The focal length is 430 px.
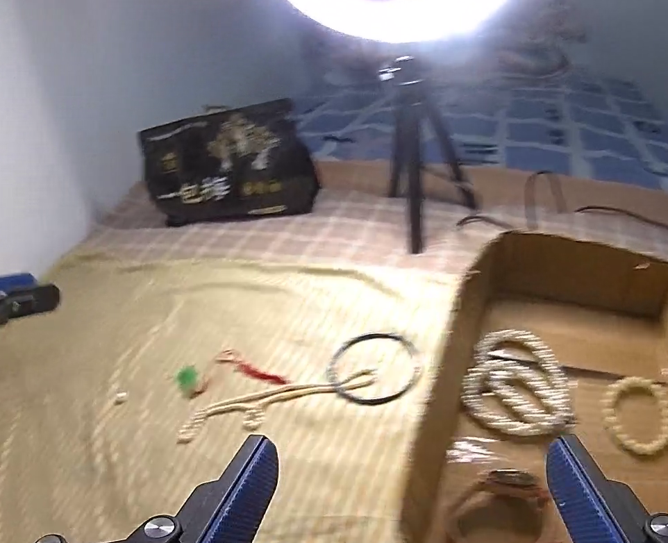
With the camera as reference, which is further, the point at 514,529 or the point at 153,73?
the point at 153,73

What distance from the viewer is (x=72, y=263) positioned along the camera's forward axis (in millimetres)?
560

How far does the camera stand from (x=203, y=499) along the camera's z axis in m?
0.082

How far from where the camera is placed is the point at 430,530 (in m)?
0.205

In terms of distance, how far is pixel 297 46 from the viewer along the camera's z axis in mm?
1150

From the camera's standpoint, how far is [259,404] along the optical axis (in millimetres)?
310

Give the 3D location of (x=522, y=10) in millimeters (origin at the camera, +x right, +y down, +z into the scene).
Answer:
(424, -671, 846)

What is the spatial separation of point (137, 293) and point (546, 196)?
1.679 ft

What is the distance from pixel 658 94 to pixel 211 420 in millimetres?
1745

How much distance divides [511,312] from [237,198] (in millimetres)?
373

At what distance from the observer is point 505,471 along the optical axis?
197mm

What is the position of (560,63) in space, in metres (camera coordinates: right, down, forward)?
(0.556, -0.571, 0.916)

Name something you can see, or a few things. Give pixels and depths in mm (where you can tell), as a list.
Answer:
- black ring [376, 369]
- loose strand [255, 407]
- box [442, 421]: 236 mm
- pale bracelet [640, 417]
- brownish bangle [501, 532]

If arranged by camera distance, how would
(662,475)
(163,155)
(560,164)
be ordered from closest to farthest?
1. (662,475)
2. (163,155)
3. (560,164)

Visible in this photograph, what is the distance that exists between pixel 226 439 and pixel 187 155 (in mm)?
385

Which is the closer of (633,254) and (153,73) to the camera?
(633,254)

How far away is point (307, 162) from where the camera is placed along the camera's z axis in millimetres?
528

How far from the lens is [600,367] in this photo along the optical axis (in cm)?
26.6
